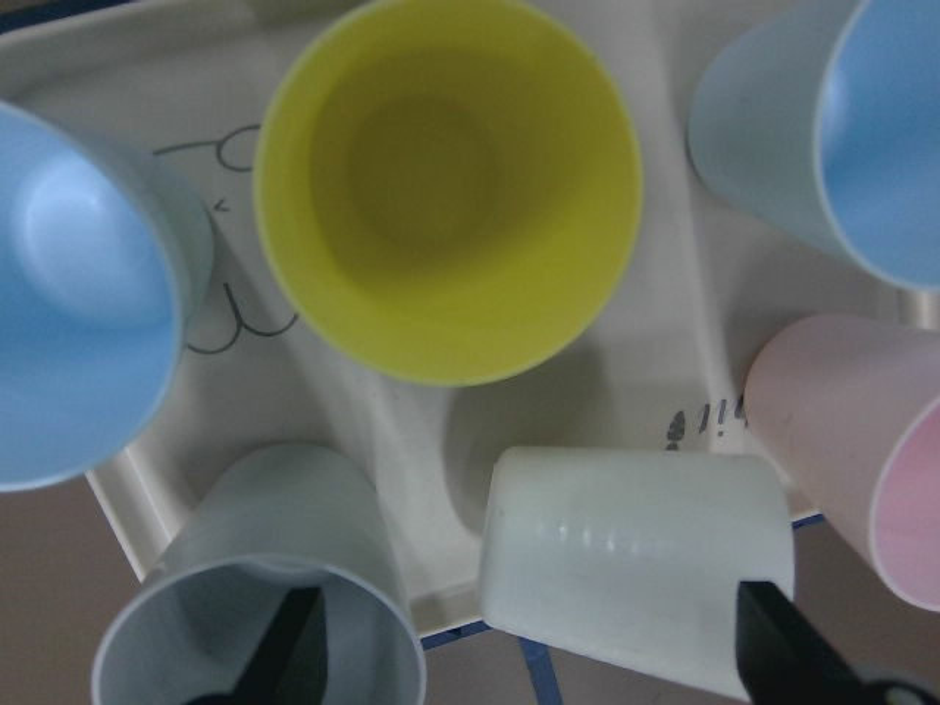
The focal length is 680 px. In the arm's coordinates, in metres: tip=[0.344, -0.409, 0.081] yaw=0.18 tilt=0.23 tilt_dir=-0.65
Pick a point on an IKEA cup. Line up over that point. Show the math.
IKEA cup: pixel (814, 121)
Going straight down, the gripper lands at: (495, 513)
Gap right in the image ≈ 0.060 m
Gap up in the image ≈ 0.106 m
Image right, in the arm's axes = (cos(yaw), sin(yaw)) = (cos(0.18), sin(0.18)) = (0.984, 0.179)
Image up, in the arm's axes = (-sin(yaw), cos(yaw)) = (-0.179, 0.984)
Move = gap right × image right + gap up × image up = 0.060 × (0.984, 0.179) + 0.106 × (-0.179, 0.984) = (0.040, 0.115) m
Target = tip + move = (0.344, -0.409) + (0.040, 0.115) = (0.384, -0.294) m
Distance to move = √(0.040² + 0.115²) = 0.122 m
Lined up before the move (within 0.02 m)? 0.122 ≥ 0.02, so no
